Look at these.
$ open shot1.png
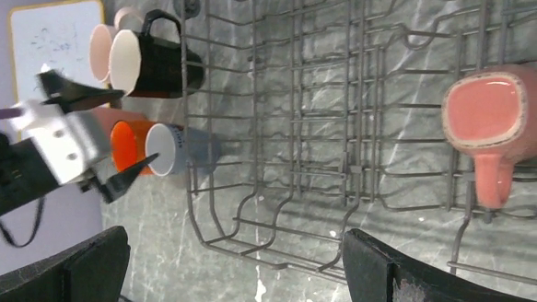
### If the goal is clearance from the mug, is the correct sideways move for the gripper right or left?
left

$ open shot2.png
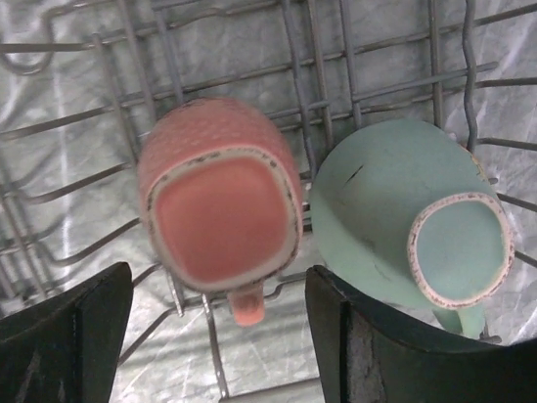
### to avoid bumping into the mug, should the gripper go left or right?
left

